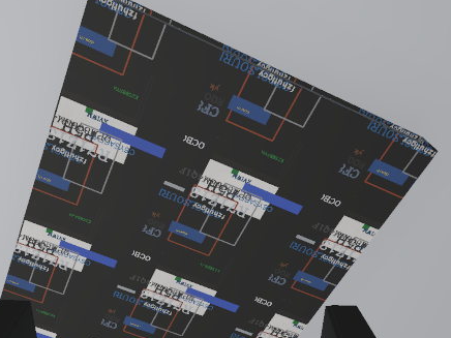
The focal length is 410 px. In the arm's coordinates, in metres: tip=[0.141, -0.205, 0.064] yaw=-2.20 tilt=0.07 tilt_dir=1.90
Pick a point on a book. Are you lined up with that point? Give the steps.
Book: at (191, 213)
Going straight down, the gripper lands at: (197, 203)
Error right in the image ≈ -0.003 m
Error up in the image ≈ -0.005 m
Image right, in the arm's axes = (cos(yaw), sin(yaw)) = (cos(-2.20), sin(-2.20)) = (-0.589, -0.808)
Image up, in the arm's axes = (-sin(yaw), cos(yaw)) = (0.808, -0.589)
Move = error right × image right + error up × image up = -0.003 × (-0.589, -0.808) + (-0.005) × (0.808, -0.589) = (-0.002, 0.005) m
Target = tip + move = (0.141, -0.205) + (-0.002, 0.005) = (0.139, -0.200) m
Distance to move = √((-0.002)² + 0.005²) = 0.005 m
Lined up (within 0.02 m)? 0.005 < 0.02, so yes
